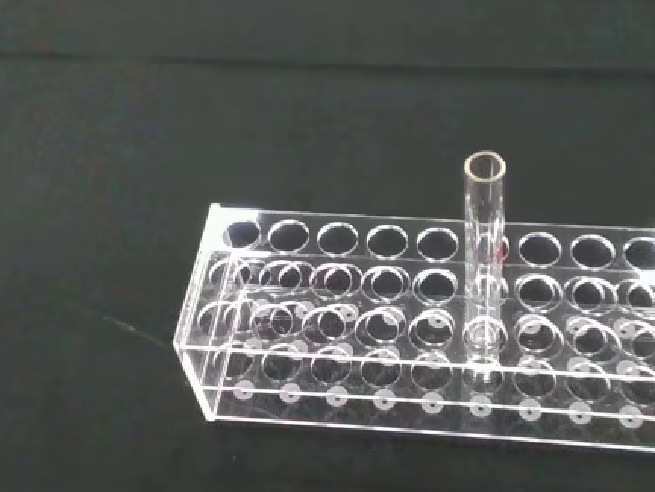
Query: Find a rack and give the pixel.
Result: 334,325
